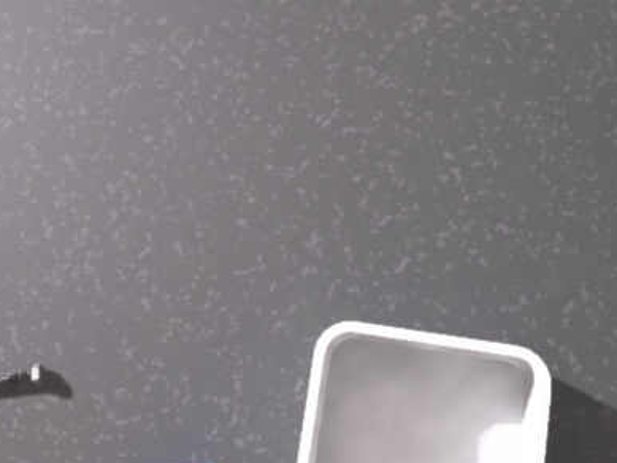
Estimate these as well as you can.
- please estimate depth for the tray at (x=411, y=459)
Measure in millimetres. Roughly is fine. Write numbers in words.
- four hundred six millimetres
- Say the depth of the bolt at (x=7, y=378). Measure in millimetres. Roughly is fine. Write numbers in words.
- four hundred twenty-eight millimetres
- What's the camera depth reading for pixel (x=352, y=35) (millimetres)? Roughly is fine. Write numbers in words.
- four hundred fifty-five millimetres
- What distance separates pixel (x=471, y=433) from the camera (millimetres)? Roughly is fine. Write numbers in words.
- four hundred six millimetres
